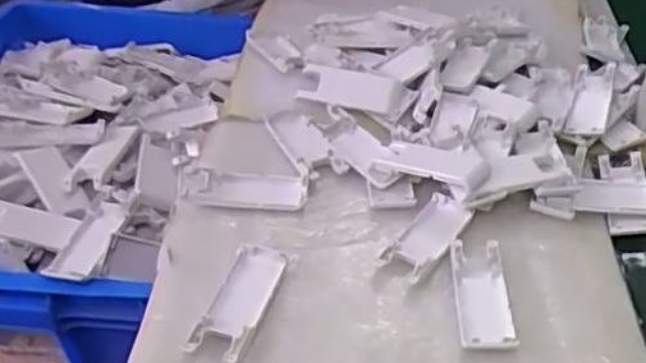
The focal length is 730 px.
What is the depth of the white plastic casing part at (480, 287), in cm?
54.9
